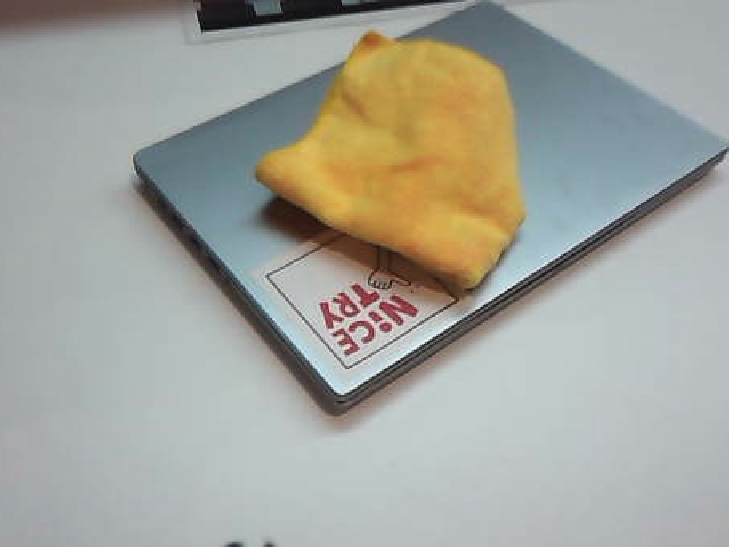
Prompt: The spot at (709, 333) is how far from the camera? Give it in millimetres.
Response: 413

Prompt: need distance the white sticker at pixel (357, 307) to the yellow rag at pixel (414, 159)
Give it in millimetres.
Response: 92

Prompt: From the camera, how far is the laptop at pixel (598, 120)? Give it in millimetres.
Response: 502

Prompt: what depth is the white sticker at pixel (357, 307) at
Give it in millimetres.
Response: 388

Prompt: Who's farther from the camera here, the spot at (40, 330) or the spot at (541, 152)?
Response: spot at (541, 152)

